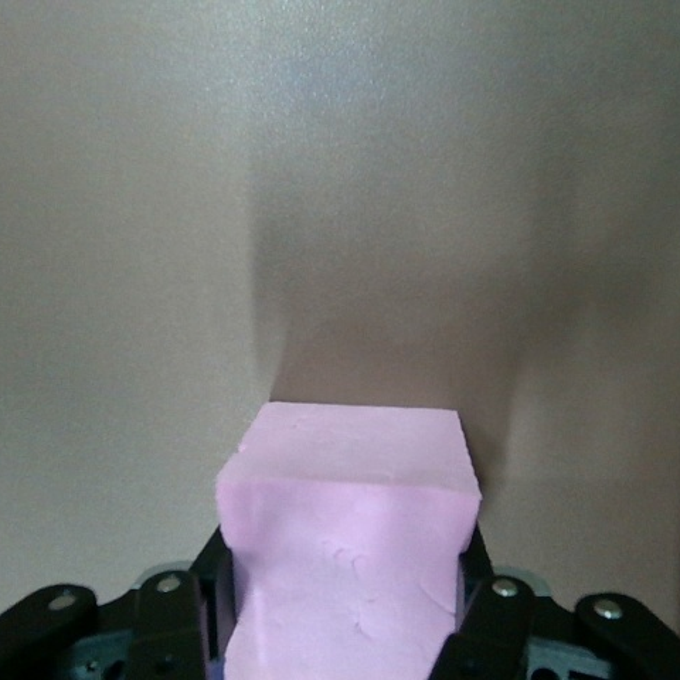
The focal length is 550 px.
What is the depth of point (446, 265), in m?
0.17
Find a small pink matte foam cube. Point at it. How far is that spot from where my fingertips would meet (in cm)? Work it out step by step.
Where the fingertips would meet: pixel (351, 553), depth ≈ 16.4 cm
Small pink matte foam cube: pixel (347, 503), depth ≈ 12.6 cm
Forward = object depth - fingertip depth = 12.6 - 16.4 = -3.8 cm
Right of the fingertips ≈ 0.2 cm
Down from the fingertips ≈ -2.6 cm
Total distance = √(forward² + right² + down²) = √((-3.8)² + 0.2² + (-2.6)²) = 4.6 cm
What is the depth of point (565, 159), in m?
0.16
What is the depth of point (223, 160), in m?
0.17
